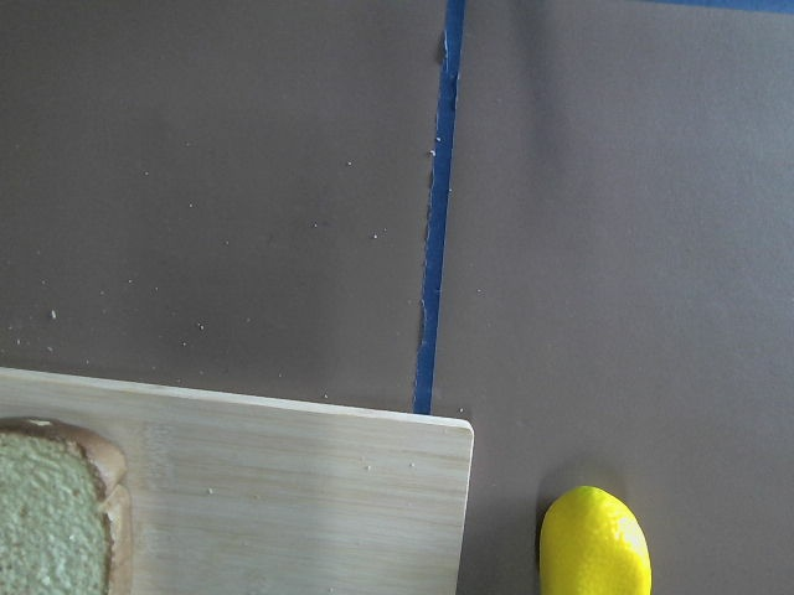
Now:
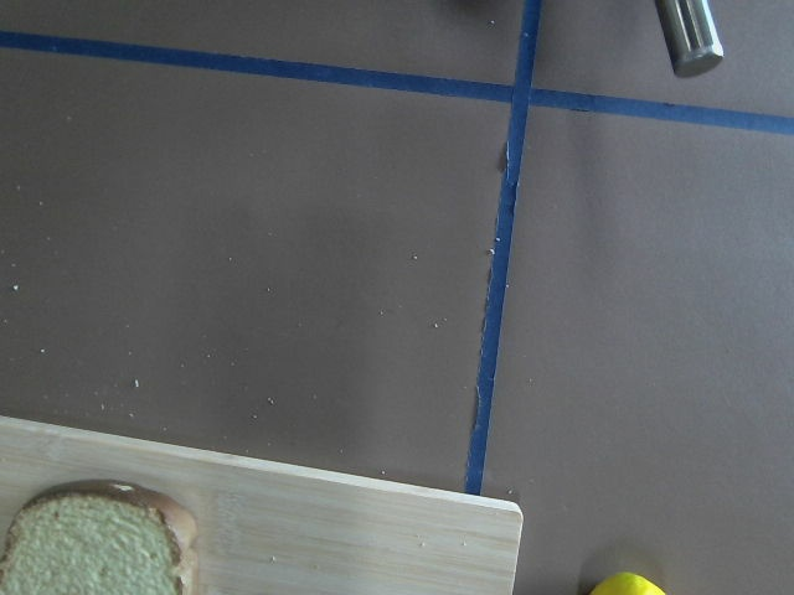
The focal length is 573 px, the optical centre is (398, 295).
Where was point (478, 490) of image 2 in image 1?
[427, 409]
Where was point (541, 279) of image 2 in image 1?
[487, 181]
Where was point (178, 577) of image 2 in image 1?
[104, 513]
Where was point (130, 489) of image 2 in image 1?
[48, 424]
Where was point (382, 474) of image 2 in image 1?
[324, 397]
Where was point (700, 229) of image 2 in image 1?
[656, 119]
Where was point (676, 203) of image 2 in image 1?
[630, 91]
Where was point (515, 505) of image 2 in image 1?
[466, 422]
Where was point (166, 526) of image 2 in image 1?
[88, 460]
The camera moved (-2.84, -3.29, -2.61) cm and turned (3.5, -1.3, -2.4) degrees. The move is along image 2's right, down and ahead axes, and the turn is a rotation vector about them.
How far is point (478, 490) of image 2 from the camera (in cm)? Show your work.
Same point in image 1: (427, 409)
Lens distortion: small
With the camera's turn undone = (427, 409) rotated by (-3.5, 1.3, 2.4) degrees = (435, 447)
Disparity in x = 435 - 478 = -43 px
Pixels from centre = 435 - 398 = 37 px
Depth = (focal length * move right - pixels from centre * move ahead) / disparity = (573 * (-2.84) - 37 * (-2.61)) / (-43) = (-1627.32 - (-96.57)) / (-43) = -1530.75 / (-43) = 35.6 cm
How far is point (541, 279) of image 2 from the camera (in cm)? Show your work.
Same point in image 1: (487, 181)
Lens distortion: small
With the camera's turn undone = (487, 181) rotated by (-3.5, 1.3, 2.4) degrees = (503, 221)
Disparity in y = 221 - 279 = -58 px
Pixels from centre = 221 - 295 = -74 px
Depth = (focal length * move down - pixels from centre * move ahead) / disparity = (573 * (-3.29) - (-74) * (-2.61)) / (-58) = (-1885.17 - 193.14) / (-58) = -2078.31 / (-58) = 35.8 cm
